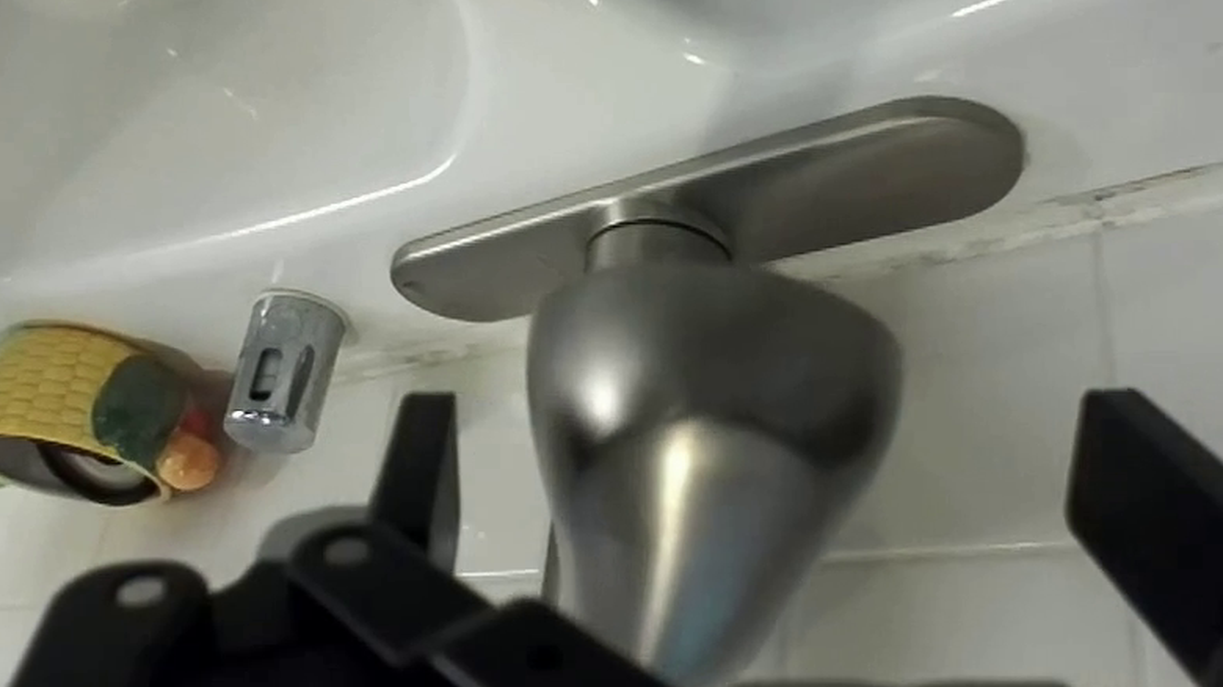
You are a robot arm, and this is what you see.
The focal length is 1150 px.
The yellow holder @ (58, 397) needs to end up where the chrome cylinder @ (286, 372) is; how far left/right, up/down and forward/back should it go by the camera's axes? Measure in meters. A rough figure will do.
0.12 meters to the right, 0.02 meters up, 0.05 meters back
Considering the gripper fingers open to 0.022 meters, is the chrome cylinder too wide to fit between them? (yes/no)
Yes
